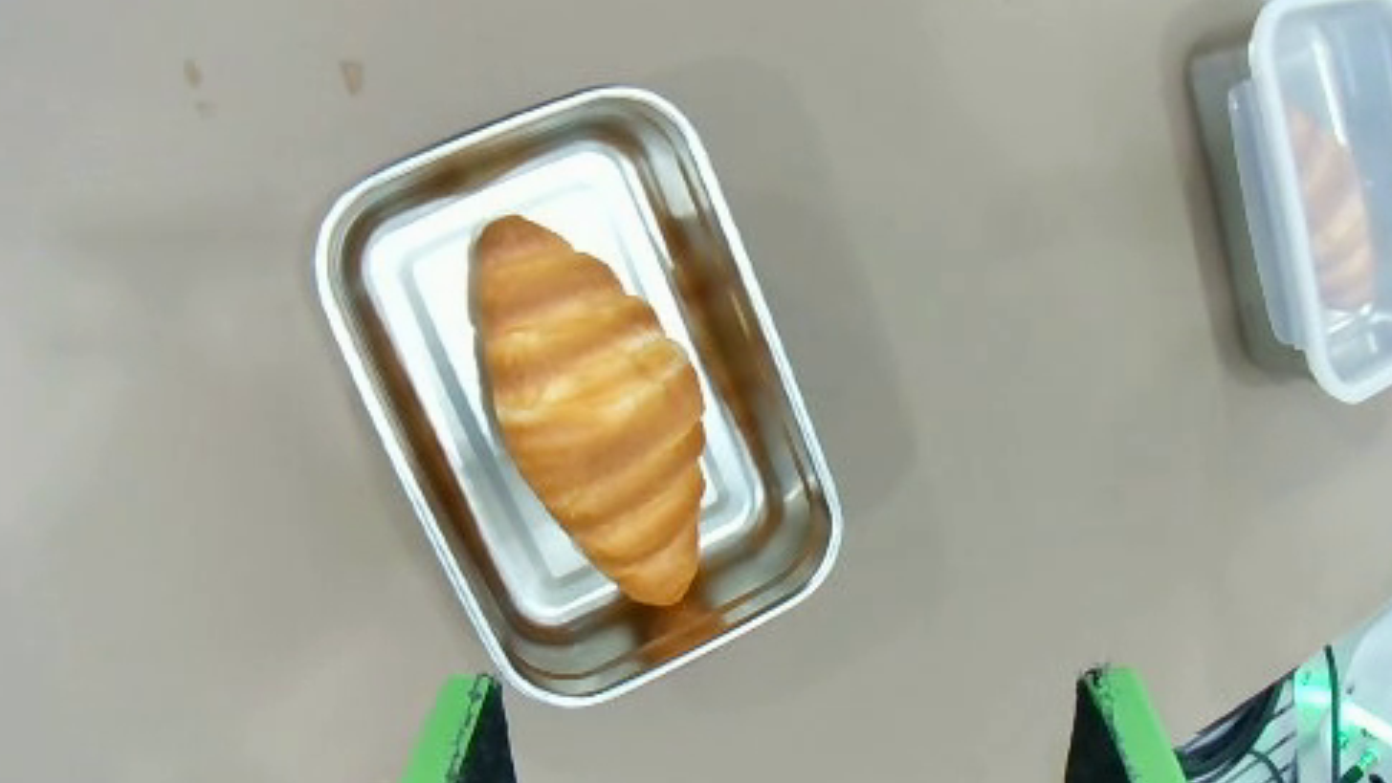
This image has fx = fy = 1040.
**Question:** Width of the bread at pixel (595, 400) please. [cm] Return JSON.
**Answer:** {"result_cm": 6.6}

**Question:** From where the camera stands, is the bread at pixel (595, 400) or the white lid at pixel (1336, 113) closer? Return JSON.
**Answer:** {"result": "bread"}

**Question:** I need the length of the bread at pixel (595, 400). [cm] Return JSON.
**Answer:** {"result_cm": 12.9}

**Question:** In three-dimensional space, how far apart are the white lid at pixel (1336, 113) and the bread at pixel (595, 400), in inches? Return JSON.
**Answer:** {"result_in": 16.3}

